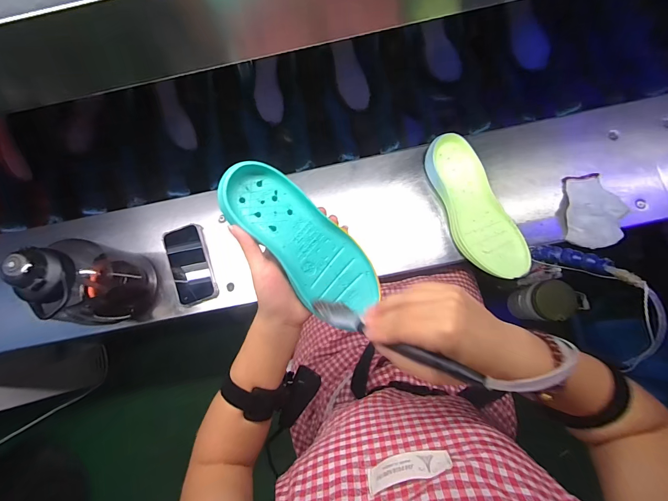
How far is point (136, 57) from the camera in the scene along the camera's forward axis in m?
0.62

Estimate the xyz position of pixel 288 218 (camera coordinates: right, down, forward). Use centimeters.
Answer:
(-4.6, -3.2, 34.5)

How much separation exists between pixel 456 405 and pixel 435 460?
10.5 cm

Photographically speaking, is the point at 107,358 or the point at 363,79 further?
the point at 107,358

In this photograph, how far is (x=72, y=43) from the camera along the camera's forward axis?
1.788ft

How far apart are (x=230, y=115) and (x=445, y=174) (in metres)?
0.49

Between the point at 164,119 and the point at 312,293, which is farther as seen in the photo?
the point at 164,119

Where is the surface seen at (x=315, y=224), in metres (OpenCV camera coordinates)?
(-0.019, -0.027, 0.350)

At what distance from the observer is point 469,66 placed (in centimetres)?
71.9

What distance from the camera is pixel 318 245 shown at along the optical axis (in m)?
0.35

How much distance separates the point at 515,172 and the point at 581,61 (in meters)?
0.31

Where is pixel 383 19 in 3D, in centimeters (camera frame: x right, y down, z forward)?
(9.6, -44.7, 65.2)

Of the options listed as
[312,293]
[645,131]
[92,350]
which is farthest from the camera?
[92,350]

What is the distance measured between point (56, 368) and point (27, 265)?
0.85 m

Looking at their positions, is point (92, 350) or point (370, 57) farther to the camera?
point (92, 350)

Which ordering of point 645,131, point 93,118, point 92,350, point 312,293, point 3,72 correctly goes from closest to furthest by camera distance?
point 312,293 → point 3,72 → point 645,131 → point 93,118 → point 92,350

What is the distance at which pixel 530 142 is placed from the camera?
654 millimetres

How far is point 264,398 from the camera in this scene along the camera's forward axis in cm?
37.1

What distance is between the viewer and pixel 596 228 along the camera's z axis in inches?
23.41

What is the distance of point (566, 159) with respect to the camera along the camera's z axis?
2.120 feet

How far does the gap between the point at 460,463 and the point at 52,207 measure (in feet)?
3.01

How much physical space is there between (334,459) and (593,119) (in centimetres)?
75.2

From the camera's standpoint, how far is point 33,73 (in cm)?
51.4
